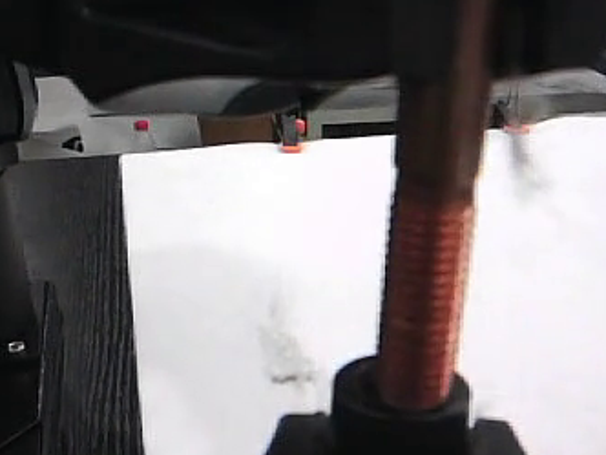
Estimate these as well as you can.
how far apart the surface at (420, 10) and the surface at (550, 435)
Use cm. 34.8 cm
how far apart the surface at (605, 306) and the surface at (41, 271)
Use cm. 32.3 cm
how far apart the surface at (92, 293) and the surface at (94, 123)
Use cm. 217.7 cm
